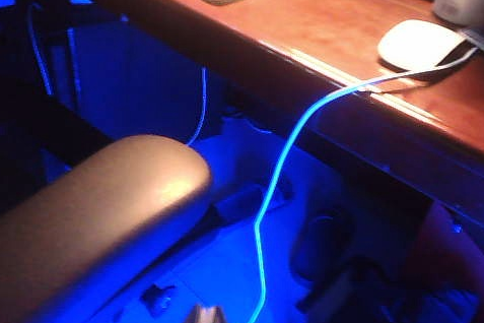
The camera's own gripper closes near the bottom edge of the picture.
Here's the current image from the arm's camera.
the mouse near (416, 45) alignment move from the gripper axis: right: 16.6cm, down: 6.8cm
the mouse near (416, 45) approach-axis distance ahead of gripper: 37.0cm
